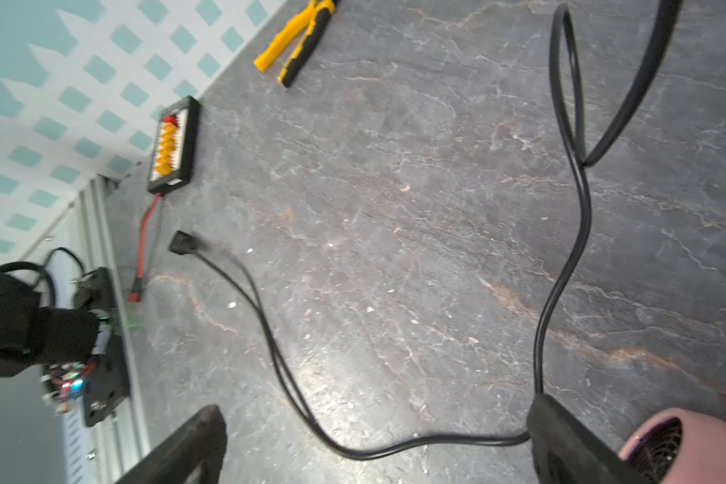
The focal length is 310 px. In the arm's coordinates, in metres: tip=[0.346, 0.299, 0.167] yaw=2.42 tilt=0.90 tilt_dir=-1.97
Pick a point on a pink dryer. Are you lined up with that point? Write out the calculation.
Pink dryer: pixel (721, 473)
Going straight down, the gripper lands at: (447, 404)
Gap right in the image ≈ 0.119 m
Gap up in the image ≈ -0.018 m
Image right, in the arm's axes = (cos(yaw), sin(yaw)) = (cos(2.42), sin(2.42)) = (-0.751, 0.661)
Image up, in the arm's axes = (-sin(yaw), cos(yaw)) = (-0.661, -0.751)
Move = gap right × image right + gap up × image up = 0.119 × (-0.751, 0.661) + (-0.018) × (-0.661, -0.751) = (-0.077, 0.092) m
New position = tip + move = (0.346, 0.299) + (-0.077, 0.092) = (0.269, 0.391) m
Length of the move = √((-0.077)² + 0.092²) = 0.120 m
Lined up (within 0.02 m)? 0.120 ≥ 0.02, so no
